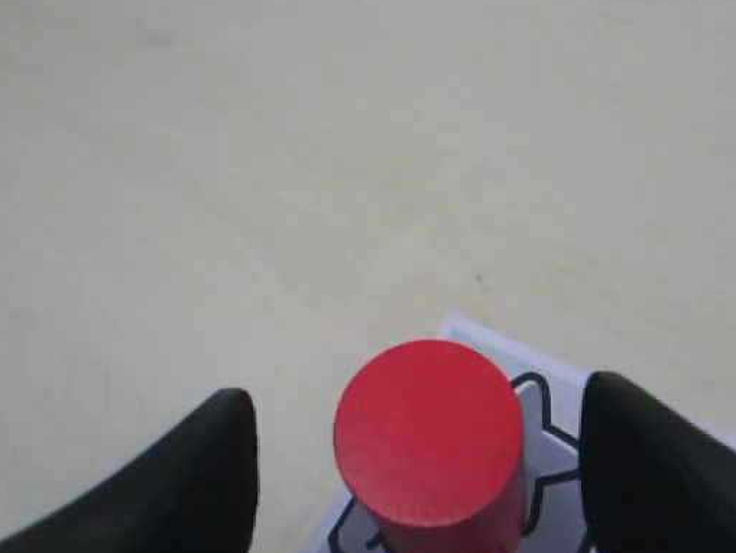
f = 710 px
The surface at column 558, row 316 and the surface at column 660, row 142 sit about 6.9 centimetres from each other.
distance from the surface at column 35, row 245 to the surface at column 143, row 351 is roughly 6.3 centimetres
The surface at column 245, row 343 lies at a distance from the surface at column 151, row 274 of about 4.3 centimetres.
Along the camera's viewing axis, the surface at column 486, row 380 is 13.0 centimetres out.
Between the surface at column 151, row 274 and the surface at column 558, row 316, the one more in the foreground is the surface at column 558, row 316.
